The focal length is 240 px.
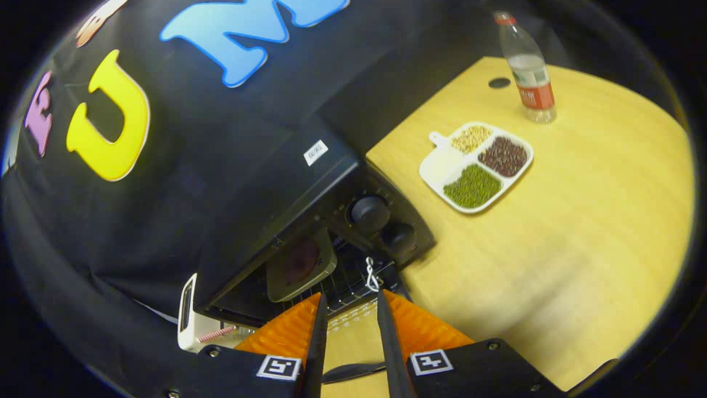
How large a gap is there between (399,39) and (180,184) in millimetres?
651

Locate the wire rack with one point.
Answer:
[346, 285]

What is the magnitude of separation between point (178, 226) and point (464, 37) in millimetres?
951

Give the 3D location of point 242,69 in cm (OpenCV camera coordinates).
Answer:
(-22.5, -30.4, 37.0)

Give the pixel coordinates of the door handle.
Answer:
(350, 372)

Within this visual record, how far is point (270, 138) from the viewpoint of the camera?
0.472 meters

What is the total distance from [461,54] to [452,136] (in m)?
0.343

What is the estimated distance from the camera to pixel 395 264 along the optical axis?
29.5 centimetres

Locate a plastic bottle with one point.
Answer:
(528, 70)

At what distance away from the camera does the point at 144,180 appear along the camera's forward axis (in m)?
0.393

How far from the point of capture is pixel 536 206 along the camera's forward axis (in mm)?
231

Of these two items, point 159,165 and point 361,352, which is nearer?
point 361,352

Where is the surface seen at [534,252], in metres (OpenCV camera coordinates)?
(0.213, 0.070, 0.206)

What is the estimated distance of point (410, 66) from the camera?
1.502 feet

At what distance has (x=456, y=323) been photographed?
220 millimetres

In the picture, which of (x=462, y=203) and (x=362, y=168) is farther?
(x=462, y=203)

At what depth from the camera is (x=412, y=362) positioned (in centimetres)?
6.3

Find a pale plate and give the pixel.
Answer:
[299, 263]

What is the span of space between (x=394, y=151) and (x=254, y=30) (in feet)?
1.429

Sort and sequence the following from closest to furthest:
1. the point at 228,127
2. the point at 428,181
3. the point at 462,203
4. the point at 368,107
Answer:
the point at 462,203
the point at 428,181
the point at 228,127
the point at 368,107

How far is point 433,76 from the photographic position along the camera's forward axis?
486 mm
